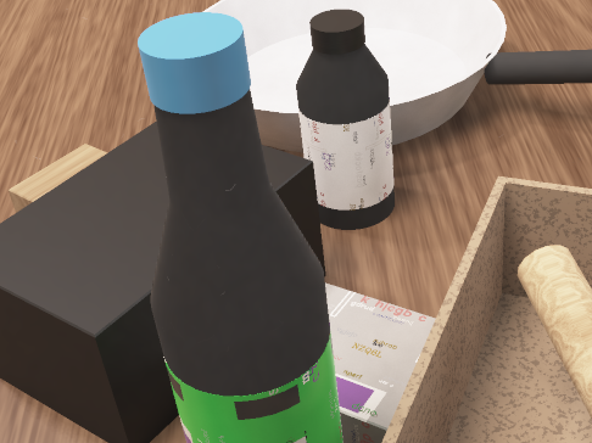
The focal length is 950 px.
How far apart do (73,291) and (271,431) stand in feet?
0.465

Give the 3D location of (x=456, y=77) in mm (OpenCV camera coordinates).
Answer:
(119, -108, 706)

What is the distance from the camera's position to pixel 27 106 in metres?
0.748

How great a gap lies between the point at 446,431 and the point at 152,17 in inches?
21.80

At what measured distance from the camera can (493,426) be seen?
1.427 ft

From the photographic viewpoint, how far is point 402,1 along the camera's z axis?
0.777 m

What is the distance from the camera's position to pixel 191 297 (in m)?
0.299

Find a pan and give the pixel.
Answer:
(415, 46)

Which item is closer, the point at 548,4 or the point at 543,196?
the point at 543,196

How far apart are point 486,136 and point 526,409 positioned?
25.0 centimetres

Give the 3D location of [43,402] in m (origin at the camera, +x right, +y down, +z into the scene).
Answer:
(-0.128, 0.091, 0.480)

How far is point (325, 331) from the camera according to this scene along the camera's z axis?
12.84 inches

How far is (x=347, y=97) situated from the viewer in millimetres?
522

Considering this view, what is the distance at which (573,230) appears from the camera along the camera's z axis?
0.467 meters

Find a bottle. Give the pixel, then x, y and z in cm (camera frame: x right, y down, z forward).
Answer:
(239, 298), at (-1.8, 2.4, 29.6)

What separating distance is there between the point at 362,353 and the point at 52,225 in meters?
0.164

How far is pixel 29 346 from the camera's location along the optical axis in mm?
451
